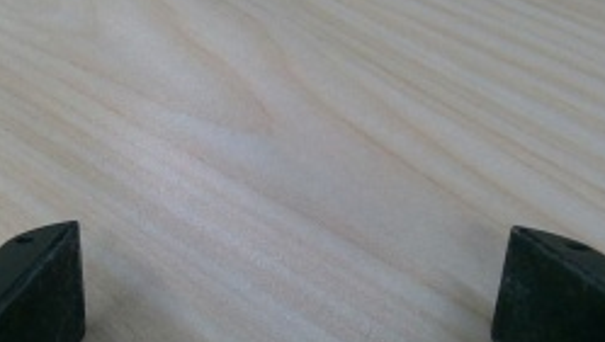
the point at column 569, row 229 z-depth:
12.2 cm
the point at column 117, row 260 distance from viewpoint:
10.7 cm
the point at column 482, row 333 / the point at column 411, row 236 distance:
2.4 cm
